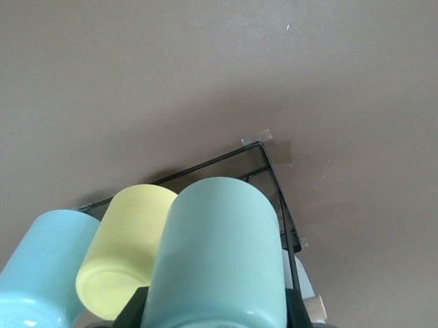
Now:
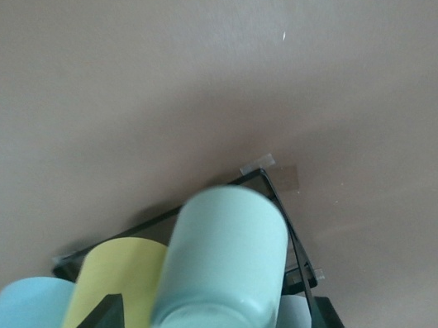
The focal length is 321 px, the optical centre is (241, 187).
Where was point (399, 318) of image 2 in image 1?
[372, 289]
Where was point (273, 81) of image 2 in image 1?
[276, 65]
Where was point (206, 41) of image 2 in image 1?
[221, 26]
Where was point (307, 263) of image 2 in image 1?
[293, 230]
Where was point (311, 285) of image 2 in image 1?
[295, 250]
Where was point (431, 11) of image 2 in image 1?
[416, 16]
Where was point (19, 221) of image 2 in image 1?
[47, 170]
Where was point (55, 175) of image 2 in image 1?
[82, 132]
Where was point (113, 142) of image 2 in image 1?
[134, 107]
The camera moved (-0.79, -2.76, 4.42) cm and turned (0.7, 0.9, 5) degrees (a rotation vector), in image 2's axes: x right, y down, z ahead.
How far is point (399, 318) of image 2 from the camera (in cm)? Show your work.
In image 1: (372, 289)
Lens distortion: small
With the camera's turn undone = (372, 289) rotated by (-0.7, -0.9, -5) degrees = (375, 281)
Disparity in y = 281 - 318 = -37 px
Pixels from centre = 281 - 187 = 94 px
Depth = (focal length * move down - pixels from centre * move ahead) / disparity = (321 * (-2.76) - 94 * 4.42) / (-37) = (-885.96 - 415.48) / (-37) = -1301.44 / (-37) = 35.2 cm
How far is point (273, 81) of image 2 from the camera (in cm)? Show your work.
In image 1: (276, 65)
Lens distortion: small
With the camera's turn undone = (276, 65) rotated by (-0.7, -0.9, -5) degrees = (260, 67)
Disparity in y = 67 - 81 = -14 px
Pixels from centre = 67 - 187 = -120 px
Depth = (focal length * move down - pixels from centre * move ahead) / disparity = (321 * (-2.76) - (-120) * 4.42) / (-14) = (-885.96 - (-530.4)) / (-14) = -355.56 / (-14) = 25.4 cm
